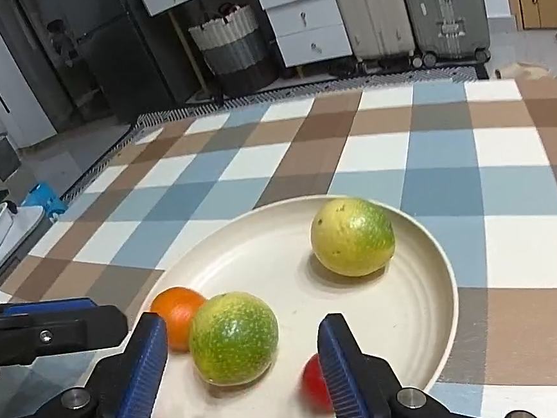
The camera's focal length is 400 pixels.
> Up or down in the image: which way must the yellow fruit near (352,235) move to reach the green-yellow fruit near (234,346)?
Down.
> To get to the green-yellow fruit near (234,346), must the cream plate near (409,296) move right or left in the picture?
Left.
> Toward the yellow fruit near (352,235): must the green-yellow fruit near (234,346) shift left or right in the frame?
Right.
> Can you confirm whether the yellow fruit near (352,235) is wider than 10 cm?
No.
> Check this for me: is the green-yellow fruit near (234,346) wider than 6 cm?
No.
